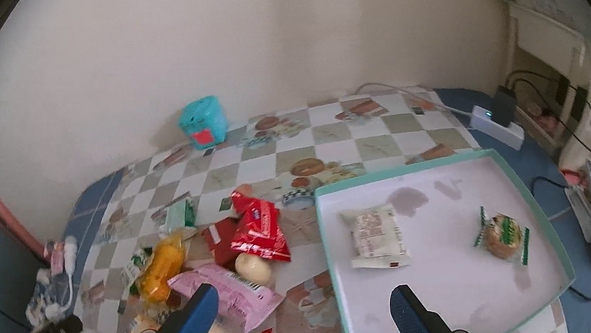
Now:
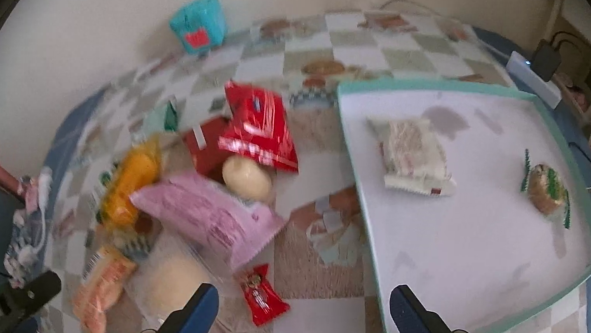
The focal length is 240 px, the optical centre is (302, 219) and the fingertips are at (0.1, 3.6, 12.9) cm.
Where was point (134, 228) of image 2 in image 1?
[165, 302]
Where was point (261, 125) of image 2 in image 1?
[260, 230]
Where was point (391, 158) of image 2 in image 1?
[357, 245]
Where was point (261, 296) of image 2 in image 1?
out of view
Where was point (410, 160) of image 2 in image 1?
[372, 244]
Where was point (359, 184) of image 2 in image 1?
[333, 268]
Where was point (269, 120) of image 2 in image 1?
[265, 225]
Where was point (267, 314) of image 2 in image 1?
out of view
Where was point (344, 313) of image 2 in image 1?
out of view
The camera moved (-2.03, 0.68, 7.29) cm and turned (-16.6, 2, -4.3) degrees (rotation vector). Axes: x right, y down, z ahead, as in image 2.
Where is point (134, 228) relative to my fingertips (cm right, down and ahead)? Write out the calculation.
In image 1: (165, 302)
Lens distortion: too large to triangulate
Depth by eye ≈ 21.3 cm
Right of the camera ≈ -18.2 cm
Down from the camera ≈ 0.9 cm
Offset = (right, down, depth) - fingertips = (-18.2, 0.9, 21.3) - (0.1, 3.6, 12.9) = (-18.3, -2.7, 8.4) cm
Is that point where the fingertips would close? no
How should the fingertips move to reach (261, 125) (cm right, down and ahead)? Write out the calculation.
In image 1: (260, 230)
Lens distortion: too large to triangulate
Depth by eye ≈ 16.8 cm
Right of the camera ≈ -3.1 cm
Down from the camera ≈ -7.0 cm
Offset = (right, down, depth) - fingertips = (-3.1, -7.0, 16.8) - (0.1, 3.6, 12.9) = (-3.2, -10.6, 3.9) cm
Is that point where the fingertips would close? no
